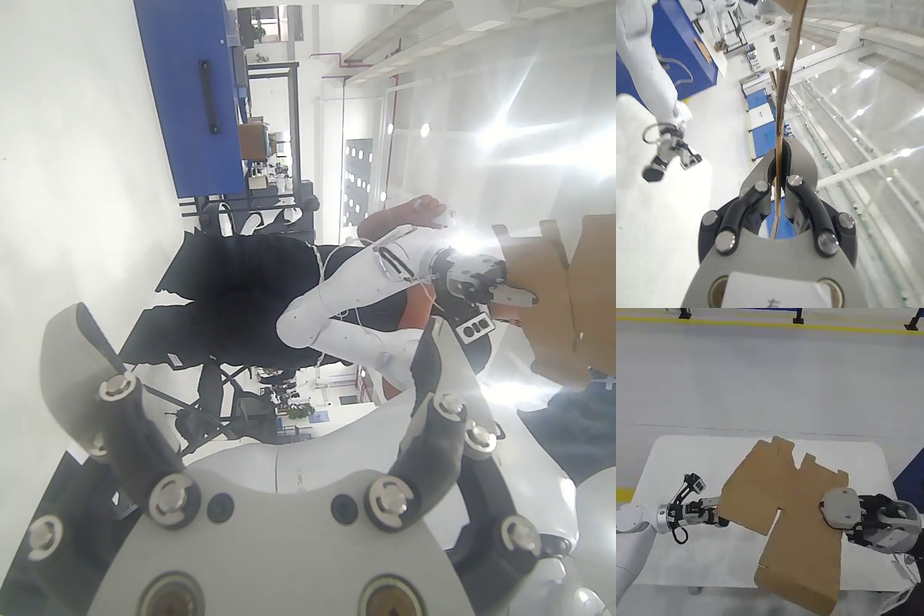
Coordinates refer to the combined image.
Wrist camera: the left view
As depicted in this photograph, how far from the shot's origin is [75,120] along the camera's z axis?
0.287 meters

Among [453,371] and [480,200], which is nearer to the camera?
[453,371]

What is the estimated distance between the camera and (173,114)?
1.878ft

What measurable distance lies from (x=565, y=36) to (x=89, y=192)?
23.217ft

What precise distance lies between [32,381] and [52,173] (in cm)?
19.5

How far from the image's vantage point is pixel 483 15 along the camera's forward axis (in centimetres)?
464.5

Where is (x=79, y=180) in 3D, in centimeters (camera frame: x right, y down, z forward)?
(-24.9, -13.9, 29.0)

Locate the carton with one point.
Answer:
(595,306)

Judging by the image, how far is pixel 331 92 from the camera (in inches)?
273.08

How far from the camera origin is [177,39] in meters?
0.522

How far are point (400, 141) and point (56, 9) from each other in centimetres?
831.5

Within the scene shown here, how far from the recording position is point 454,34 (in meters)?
5.073

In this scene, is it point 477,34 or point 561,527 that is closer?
point 561,527

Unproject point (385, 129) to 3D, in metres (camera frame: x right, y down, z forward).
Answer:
(1.946, -4.462, 7.305)

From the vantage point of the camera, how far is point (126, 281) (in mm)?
379

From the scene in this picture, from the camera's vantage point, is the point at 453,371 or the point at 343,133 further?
the point at 343,133

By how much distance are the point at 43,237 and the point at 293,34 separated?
8.212 metres

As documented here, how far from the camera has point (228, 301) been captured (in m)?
0.817
